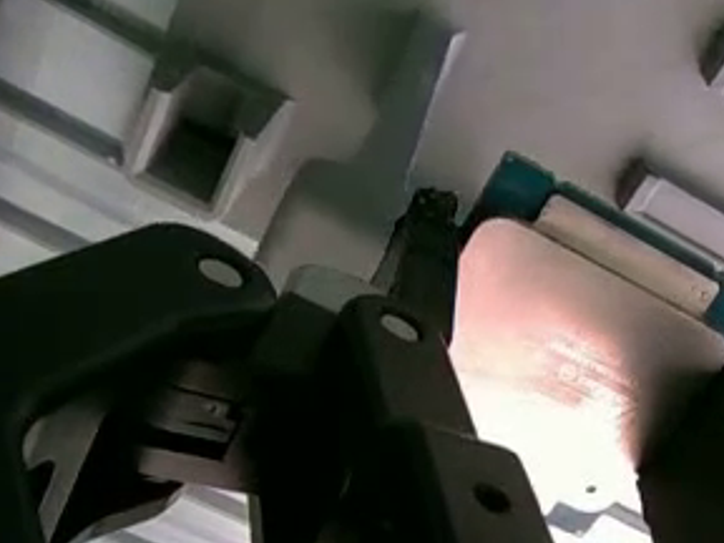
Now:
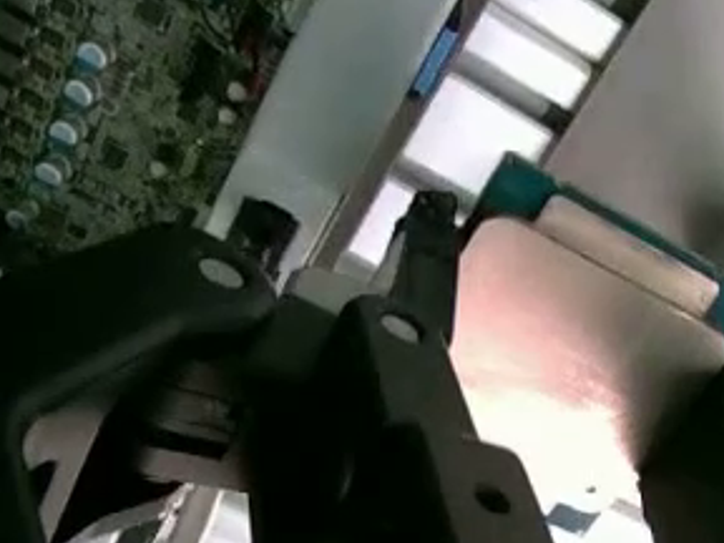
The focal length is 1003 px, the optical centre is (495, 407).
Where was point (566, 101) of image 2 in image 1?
out of view
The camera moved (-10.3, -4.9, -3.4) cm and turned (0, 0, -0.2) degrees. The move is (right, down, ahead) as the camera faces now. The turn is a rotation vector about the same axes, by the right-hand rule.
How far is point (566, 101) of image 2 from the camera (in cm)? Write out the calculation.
Same point in image 1: out of view, so can't triangulate
Depth by eye ≈ 31.2 cm
